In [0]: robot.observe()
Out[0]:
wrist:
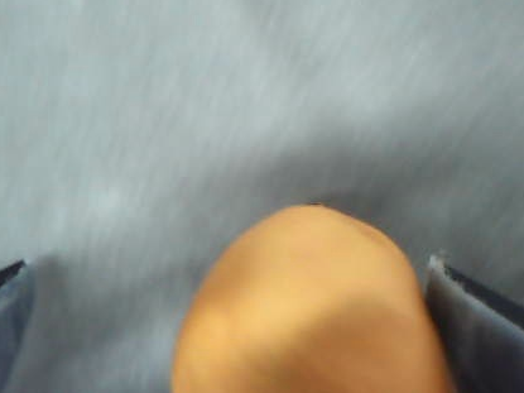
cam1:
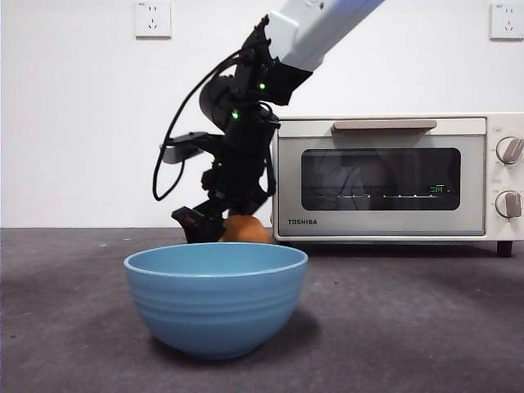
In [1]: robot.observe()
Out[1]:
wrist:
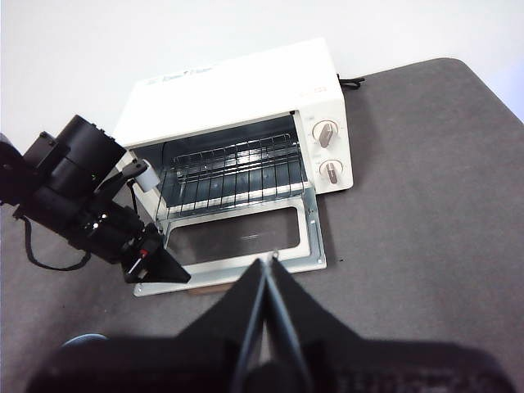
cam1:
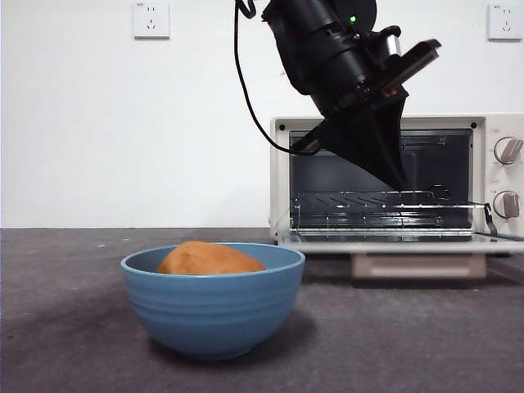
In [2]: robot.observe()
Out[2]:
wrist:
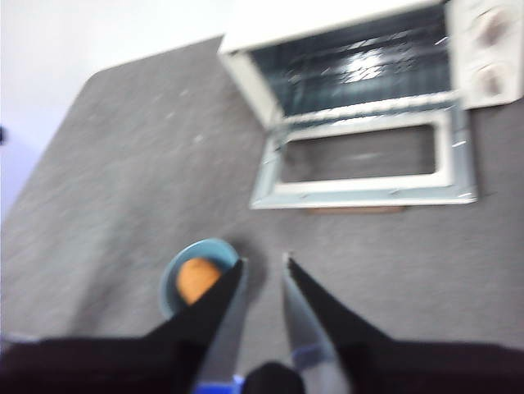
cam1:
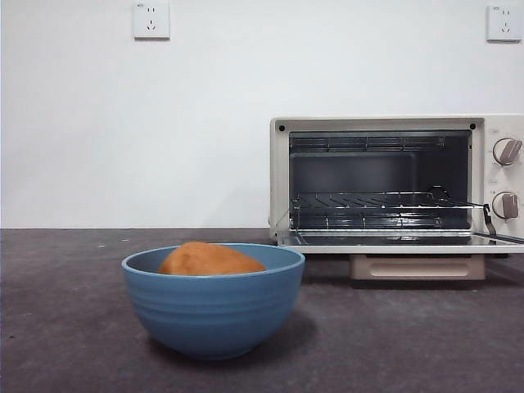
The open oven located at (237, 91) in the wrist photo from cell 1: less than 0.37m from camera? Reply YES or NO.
NO.
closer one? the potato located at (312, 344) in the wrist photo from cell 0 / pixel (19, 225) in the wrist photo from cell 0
potato located at (312, 344) in the wrist photo from cell 0
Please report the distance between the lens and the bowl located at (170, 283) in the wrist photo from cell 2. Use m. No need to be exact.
0.52
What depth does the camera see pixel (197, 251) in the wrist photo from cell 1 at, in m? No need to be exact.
0.63
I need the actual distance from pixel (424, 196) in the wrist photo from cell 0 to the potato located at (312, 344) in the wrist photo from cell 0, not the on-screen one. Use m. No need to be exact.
0.09
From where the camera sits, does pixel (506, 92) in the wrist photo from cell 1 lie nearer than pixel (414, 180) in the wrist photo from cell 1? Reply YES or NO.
NO.
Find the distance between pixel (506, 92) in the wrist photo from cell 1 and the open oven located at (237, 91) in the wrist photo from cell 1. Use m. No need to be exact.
0.80
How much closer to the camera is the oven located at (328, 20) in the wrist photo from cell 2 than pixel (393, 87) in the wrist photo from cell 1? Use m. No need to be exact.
0.43
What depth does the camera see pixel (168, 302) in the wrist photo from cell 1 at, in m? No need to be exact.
0.57
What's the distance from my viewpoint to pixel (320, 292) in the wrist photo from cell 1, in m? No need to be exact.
0.53
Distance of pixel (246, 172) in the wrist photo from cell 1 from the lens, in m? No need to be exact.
0.70
